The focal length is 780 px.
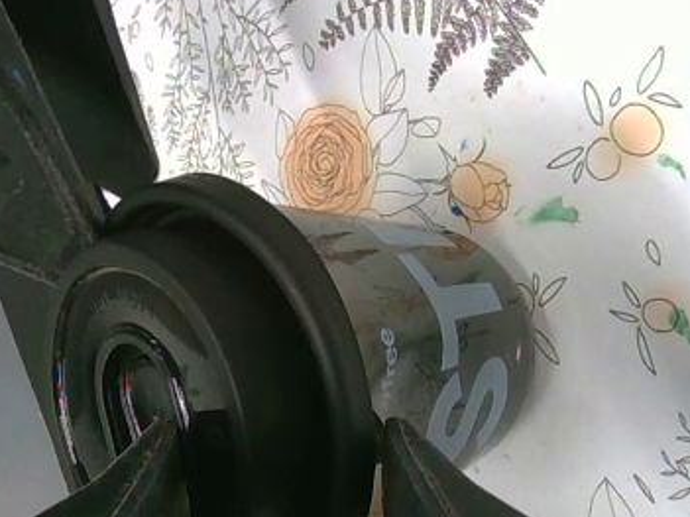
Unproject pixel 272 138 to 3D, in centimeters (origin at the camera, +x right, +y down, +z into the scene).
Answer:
(-2.5, -4.0, 26.8)

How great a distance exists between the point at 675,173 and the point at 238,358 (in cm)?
11.3

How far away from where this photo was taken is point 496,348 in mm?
183

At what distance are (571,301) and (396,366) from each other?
0.072 m

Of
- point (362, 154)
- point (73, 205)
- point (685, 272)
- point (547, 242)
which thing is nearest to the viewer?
point (73, 205)

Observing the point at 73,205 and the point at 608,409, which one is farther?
the point at 608,409

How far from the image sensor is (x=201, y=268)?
13.1 cm

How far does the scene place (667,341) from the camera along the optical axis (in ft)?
0.599

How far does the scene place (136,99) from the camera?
0.626 ft

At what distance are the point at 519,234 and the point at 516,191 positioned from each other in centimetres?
1.1

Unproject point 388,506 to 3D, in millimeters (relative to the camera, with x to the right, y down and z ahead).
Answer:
(7, 40, 123)

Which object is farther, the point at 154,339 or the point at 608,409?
the point at 608,409

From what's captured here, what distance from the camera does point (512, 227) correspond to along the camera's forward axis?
208 mm

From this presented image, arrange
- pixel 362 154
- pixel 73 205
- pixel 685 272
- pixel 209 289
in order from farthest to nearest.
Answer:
pixel 362 154 > pixel 685 272 > pixel 73 205 > pixel 209 289

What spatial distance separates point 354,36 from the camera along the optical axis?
241mm

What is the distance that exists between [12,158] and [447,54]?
0.123 meters

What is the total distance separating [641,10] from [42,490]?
1.241 ft

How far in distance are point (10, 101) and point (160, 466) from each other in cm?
7.3

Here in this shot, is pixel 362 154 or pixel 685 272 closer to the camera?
pixel 685 272

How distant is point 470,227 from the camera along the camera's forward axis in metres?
0.217

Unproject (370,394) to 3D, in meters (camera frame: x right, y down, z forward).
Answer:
(0.004, 0.023, 0.131)

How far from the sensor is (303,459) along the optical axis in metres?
0.126

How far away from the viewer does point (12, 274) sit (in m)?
0.415
